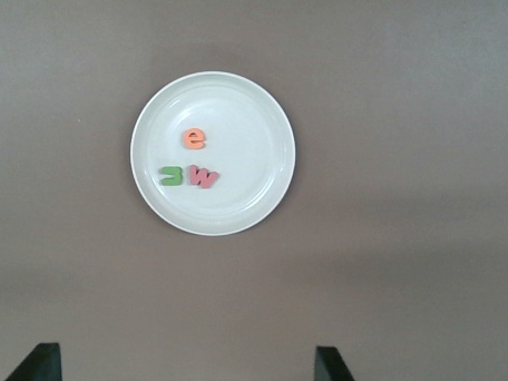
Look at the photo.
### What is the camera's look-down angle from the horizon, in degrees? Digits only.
79

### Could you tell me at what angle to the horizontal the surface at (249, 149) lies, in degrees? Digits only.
3

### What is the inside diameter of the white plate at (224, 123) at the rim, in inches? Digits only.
7.4

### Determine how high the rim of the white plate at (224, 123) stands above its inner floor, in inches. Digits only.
0.7

